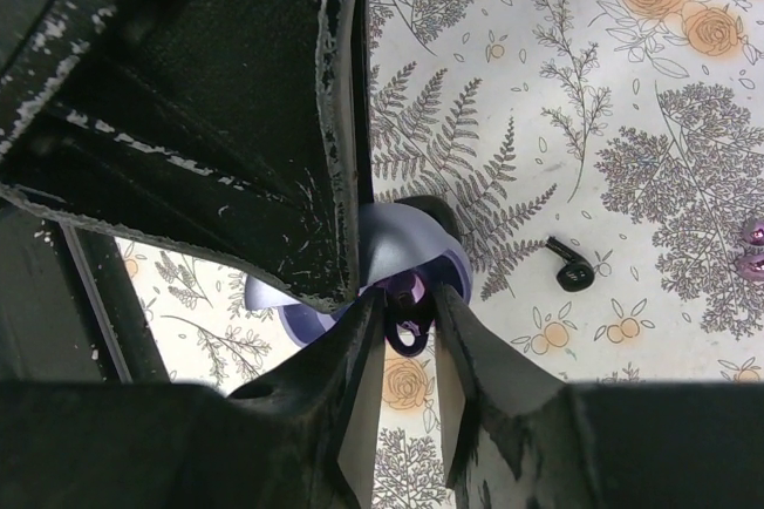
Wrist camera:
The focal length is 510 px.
Input: I need to center on the purple earbud at (x=759, y=267). Shift left or right?
Output: right
Input: What is the projected distance from the fingertips to the purple earbud at (x=759, y=267) along the approach direction? I need it in centimetres. Round it. Just the number.
Output: 6
